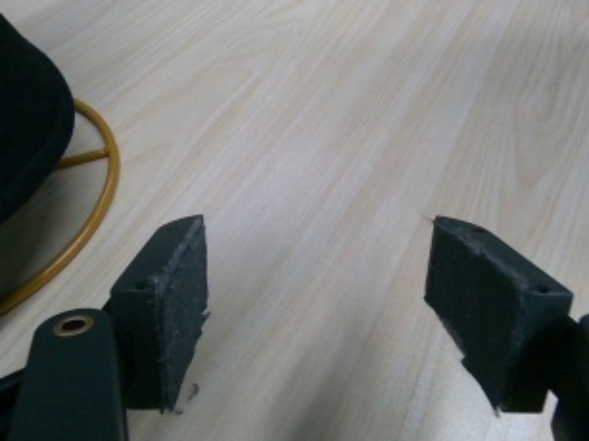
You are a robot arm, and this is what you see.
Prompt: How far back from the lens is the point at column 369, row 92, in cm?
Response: 23.9 centimetres.

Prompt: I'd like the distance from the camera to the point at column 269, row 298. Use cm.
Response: 16.5 centimetres.

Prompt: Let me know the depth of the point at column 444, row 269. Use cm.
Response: 9.7 centimetres.

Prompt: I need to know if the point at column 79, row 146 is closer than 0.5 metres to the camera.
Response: Yep.

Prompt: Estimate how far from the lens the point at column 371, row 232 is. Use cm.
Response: 18.3 centimetres.

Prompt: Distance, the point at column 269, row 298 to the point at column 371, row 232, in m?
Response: 0.053 metres.

